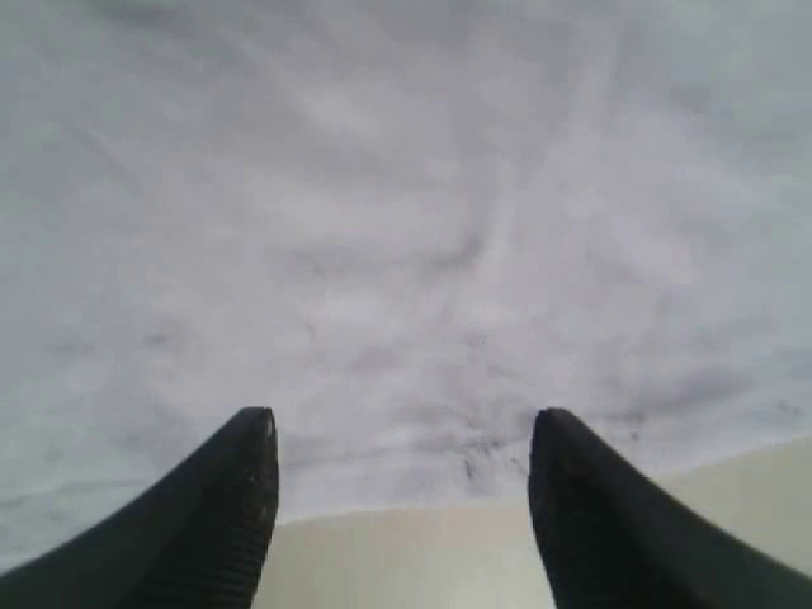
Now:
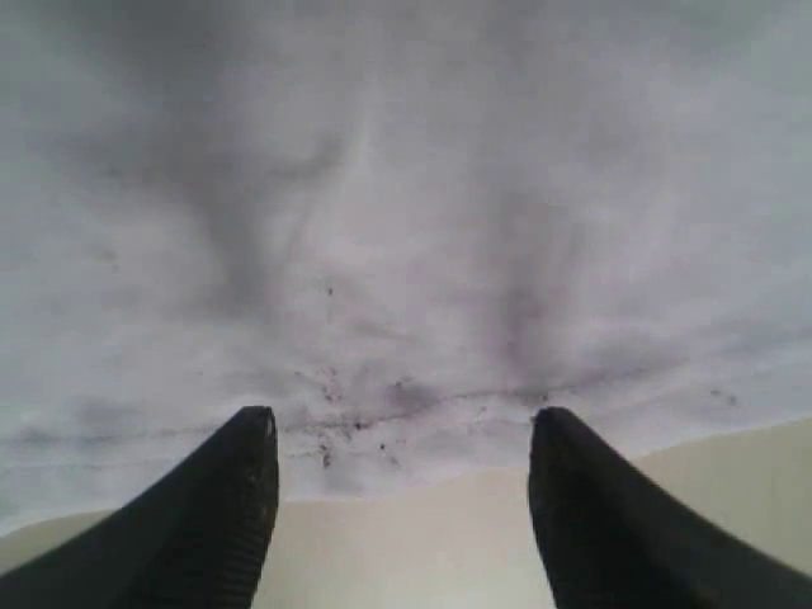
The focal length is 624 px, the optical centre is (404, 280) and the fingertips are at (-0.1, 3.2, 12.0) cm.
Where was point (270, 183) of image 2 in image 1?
[428, 270]
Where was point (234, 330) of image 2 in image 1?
[399, 377]
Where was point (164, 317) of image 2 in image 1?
[349, 370]
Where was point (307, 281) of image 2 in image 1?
[454, 338]
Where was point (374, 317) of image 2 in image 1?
[505, 362]
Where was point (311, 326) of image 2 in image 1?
[457, 371]
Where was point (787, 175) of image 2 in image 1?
out of view
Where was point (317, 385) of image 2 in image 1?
[461, 415]
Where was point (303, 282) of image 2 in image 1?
[451, 339]
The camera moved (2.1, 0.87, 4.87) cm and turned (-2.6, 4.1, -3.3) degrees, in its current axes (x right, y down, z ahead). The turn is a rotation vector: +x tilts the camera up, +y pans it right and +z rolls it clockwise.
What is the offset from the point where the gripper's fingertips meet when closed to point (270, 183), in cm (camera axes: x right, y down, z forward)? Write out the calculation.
Match in image 1: (428, 270)
Lens distortion: small
Without the rotation = (428, 270) rotated by (2.6, -4.1, 3.3) degrees = (385, 242)
Parallax in x = 385 − 270 = 115 px
Pixels from centre = 385 − 404 = -19 px
Depth = (focal length × move right − pixels from centre × move ahead) / parallax = (624 × 2.1 − (-19) × 4.87) / 115 = (1310.4 − (-92.53)) / 115 = 1402.93 / 115 = 12.2 cm
Right of the camera = (x − centre x) × depth / focal length = (270 − 404) × 12.2 / 624 = -2.6 cm
Down from the camera = (y − centre y) × depth / focal length = (183 − 280) × 12.2 / 624 = -1.9 cm
From the fingertips = (right, down, depth) − fingertips = (-2.6, -1.9, 12.2) − (-0.1, 3.2, 12.0) = (-2.5, -5.1, 0.2) cm
Between the fingers? no
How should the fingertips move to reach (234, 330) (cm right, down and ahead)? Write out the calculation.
Match in image 1: (399, 377)
Lens distortion: small
Without the rotation = (399, 377) rotated by (2.6, -4.1, 3.3) degrees = (350, 347)
Parallax in x = 350 − 234 = 116 px
Pixels from centre = 350 − 404 = -54 px
Depth = (focal length × move right − pixels from centre × move ahead) / parallax = (624 × 2.1 − (-54) × 4.87) / 116 = (1310.4 − (-262.98)) / 116 = 1573.38 / 116 = 13.6 cm
Right of the camera = (x − centre x) × depth / focal length = (234 − 404) × 13.6 / 624 = -3.7 cm
Down from the camera = (y − centre y) × depth / focal length = (330 − 280) × 13.6 / 624 = 1.1 cm
From the fingertips = (right, down, depth) − fingertips = (-3.7, 1.1, 13.6) − (-0.1, 3.2, 12.0) = (-3.6, -2.1, 1.6) cm
Between the fingers? no
